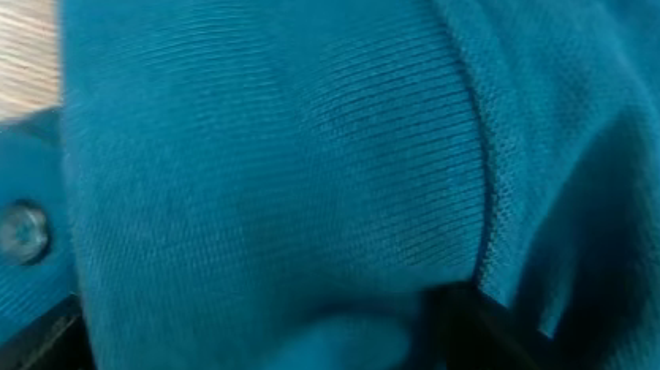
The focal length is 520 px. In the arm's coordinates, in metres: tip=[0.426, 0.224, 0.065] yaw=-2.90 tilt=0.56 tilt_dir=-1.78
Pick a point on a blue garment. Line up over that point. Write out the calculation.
Blue garment: pixel (377, 119)
Spot straight below the gripper: (288, 307)
Offset right in the image ≈ 0.012 m
Offset up in the image ≈ 0.034 m
Image right, in the arm's axes = (cos(yaw), sin(yaw)) = (cos(-2.90), sin(-2.90)) = (-0.971, -0.239)
Image up, in the arm's axes = (-sin(yaw), cos(yaw)) = (0.239, -0.971)
Move = offset right × image right + offset up × image up = 0.012 × (-0.971, -0.239) + 0.034 × (0.239, -0.971) = (-0.004, -0.036) m
Target = tip + move = (0.426, 0.224) + (-0.004, -0.036) = (0.422, 0.188) m
Length of the move = √((-0.004)² + (-0.036)²) = 0.036 m
Lined up to begin with (within 0.02 m)? 0.036 ≥ 0.02, so no
